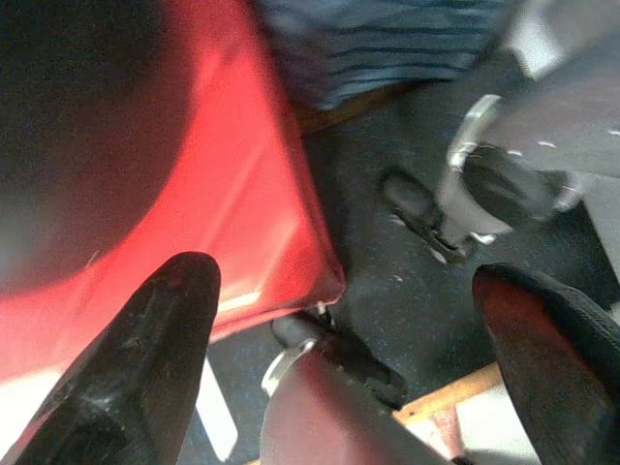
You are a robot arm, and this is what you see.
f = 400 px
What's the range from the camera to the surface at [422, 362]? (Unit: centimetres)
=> The distance from the camera to the surface at [422, 362] is 66.6 centimetres.
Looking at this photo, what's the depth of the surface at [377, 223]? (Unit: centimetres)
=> The surface at [377, 223] has a depth from the camera of 66.6 centimetres.
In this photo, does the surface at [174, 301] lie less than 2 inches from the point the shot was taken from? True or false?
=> False
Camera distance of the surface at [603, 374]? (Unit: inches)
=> Looking through the camera, the surface at [603, 374] is about 2.4 inches away.
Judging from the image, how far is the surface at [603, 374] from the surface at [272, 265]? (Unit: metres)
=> Measured in 3D, the distance from the surface at [603, 374] to the surface at [272, 265] is 0.196 metres.
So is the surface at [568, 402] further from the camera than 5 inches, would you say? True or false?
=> False
